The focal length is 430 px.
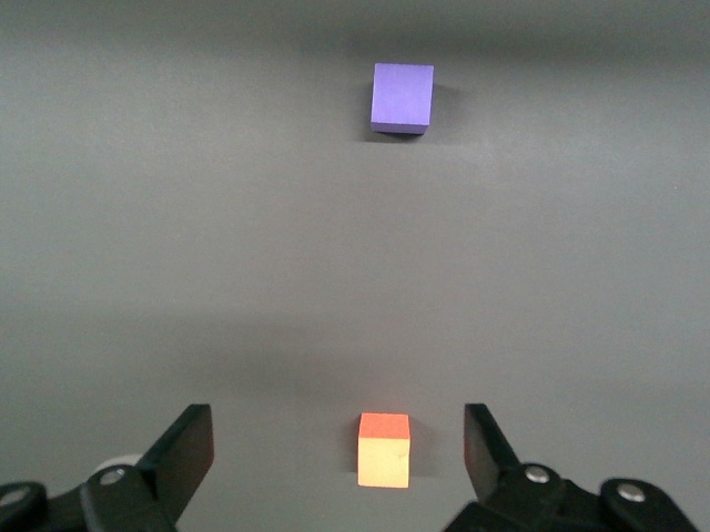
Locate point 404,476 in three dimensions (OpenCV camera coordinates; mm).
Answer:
(55, 245, 503)

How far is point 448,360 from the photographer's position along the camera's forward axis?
54.1 centimetres

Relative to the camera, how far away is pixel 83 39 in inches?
20.39

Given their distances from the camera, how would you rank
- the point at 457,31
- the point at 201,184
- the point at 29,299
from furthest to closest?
the point at 29,299, the point at 201,184, the point at 457,31

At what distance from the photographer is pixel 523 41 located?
483 millimetres

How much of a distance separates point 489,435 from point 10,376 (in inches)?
27.68

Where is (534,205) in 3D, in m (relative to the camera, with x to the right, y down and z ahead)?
(0.209, -0.074, 0.507)

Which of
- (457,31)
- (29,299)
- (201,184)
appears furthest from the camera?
(29,299)

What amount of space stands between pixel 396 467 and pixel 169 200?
42.8cm

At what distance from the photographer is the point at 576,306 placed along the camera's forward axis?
0.519 m

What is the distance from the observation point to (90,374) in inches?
22.80

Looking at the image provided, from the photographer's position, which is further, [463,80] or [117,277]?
[117,277]

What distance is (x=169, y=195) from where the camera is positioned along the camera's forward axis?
0.537 meters

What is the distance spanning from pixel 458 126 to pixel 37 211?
54.5cm

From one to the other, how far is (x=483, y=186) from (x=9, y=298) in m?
0.636

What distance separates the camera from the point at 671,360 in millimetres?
520

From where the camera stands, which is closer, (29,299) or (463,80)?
(463,80)

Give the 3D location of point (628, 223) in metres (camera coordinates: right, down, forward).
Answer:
(0.319, -0.052, 0.502)

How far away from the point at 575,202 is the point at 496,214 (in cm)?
9.2

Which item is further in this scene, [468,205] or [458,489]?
[458,489]

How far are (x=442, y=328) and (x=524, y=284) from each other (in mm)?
113

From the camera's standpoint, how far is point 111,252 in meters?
0.553

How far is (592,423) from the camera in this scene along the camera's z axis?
53.8 centimetres
